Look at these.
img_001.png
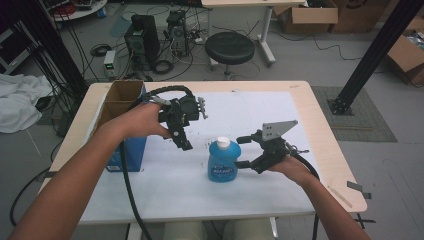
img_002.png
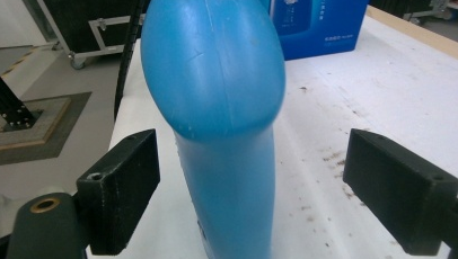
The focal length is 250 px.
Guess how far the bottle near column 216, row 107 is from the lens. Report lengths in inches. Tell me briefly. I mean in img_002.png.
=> 2.8 in from the camera.
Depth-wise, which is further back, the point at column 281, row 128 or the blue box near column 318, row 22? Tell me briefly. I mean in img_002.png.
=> The blue box near column 318, row 22, by depth.
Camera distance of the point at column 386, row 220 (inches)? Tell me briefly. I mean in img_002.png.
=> 3.1 in, roughly.
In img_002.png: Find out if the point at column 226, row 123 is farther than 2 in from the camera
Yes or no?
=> yes
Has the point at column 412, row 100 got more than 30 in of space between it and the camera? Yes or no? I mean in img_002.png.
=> no
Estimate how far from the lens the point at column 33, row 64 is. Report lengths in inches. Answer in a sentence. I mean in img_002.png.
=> The point at column 33, row 64 sits about 81.3 in away.
